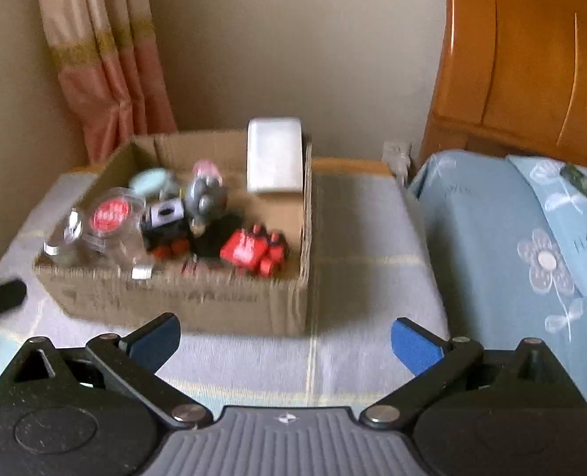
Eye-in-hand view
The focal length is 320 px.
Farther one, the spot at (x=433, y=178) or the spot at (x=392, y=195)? The spot at (x=433, y=178).
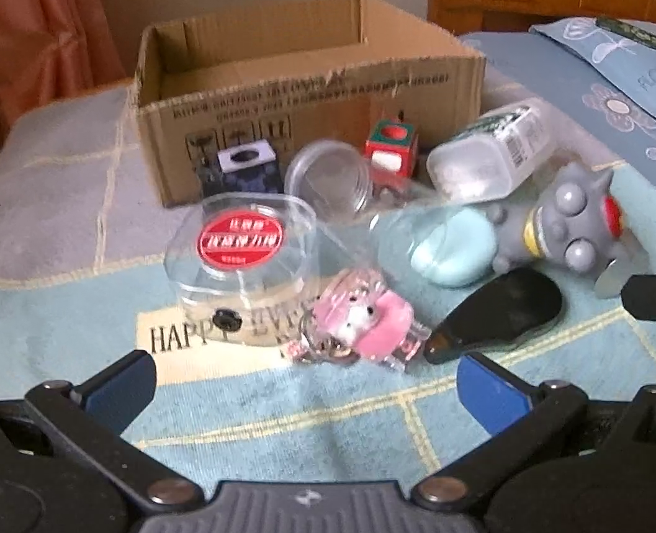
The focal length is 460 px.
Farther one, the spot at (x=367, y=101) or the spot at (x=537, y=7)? The spot at (x=537, y=7).
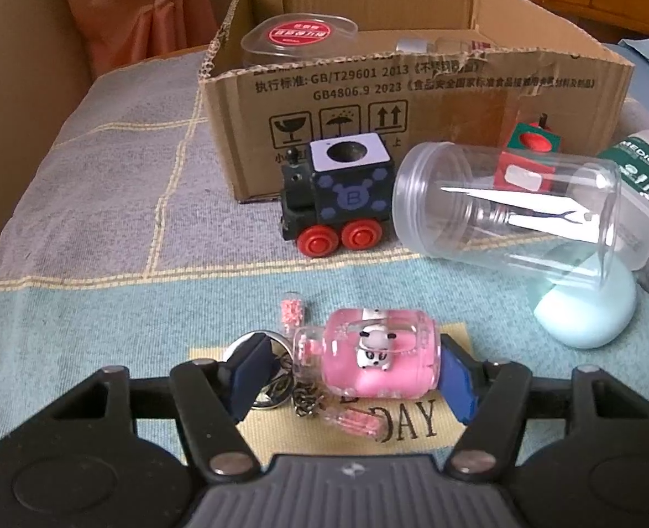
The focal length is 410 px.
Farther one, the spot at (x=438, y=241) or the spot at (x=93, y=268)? The spot at (x=93, y=268).
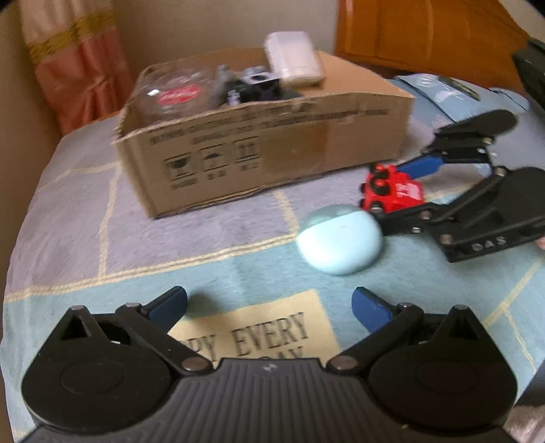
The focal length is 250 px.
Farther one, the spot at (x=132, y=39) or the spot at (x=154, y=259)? The spot at (x=132, y=39).
